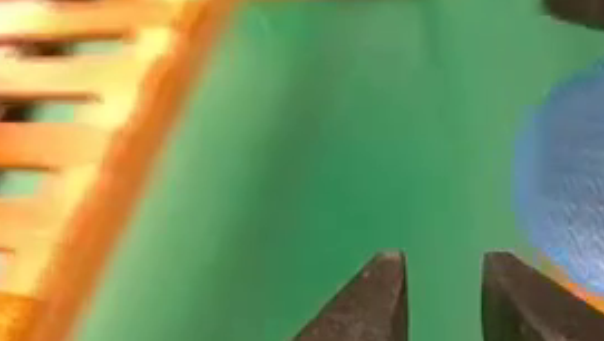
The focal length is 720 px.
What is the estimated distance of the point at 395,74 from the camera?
426 mm

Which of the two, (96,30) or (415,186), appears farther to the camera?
(415,186)

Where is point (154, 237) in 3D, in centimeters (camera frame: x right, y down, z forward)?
(-8.1, 3.7, 41.7)

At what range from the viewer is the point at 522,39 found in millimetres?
408

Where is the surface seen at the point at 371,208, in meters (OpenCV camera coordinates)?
(0.037, 0.020, 0.375)

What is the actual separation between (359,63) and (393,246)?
0.134 meters

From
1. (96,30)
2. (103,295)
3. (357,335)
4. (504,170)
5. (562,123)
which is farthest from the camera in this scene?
(103,295)

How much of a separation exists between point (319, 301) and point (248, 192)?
8.6cm

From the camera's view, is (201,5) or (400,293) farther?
(201,5)

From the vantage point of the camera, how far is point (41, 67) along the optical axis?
0.804 feet

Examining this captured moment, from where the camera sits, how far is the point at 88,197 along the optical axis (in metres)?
0.203

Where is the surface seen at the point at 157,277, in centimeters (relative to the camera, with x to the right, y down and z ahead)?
(-7.7, 5.7, 40.0)

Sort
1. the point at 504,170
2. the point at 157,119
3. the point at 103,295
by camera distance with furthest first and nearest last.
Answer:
1. the point at 103,295
2. the point at 504,170
3. the point at 157,119

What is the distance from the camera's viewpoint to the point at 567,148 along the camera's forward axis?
276 millimetres

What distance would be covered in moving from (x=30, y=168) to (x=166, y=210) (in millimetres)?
208

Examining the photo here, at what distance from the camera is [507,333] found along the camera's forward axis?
0.284 ft

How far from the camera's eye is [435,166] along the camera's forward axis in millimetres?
377

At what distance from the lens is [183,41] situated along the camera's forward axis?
234 millimetres

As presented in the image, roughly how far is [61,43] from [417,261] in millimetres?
187

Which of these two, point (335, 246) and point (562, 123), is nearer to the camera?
point (562, 123)

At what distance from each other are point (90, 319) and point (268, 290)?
10.2 centimetres

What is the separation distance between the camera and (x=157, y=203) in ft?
1.417

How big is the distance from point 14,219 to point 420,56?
279 mm
